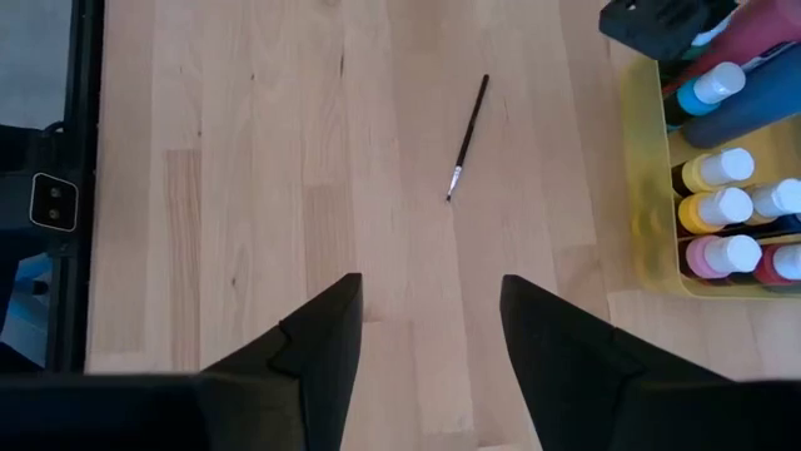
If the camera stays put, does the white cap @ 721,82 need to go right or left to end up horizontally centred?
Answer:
left
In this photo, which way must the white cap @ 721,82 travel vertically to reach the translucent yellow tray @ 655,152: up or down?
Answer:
down
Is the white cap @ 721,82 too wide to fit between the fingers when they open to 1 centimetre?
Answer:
yes
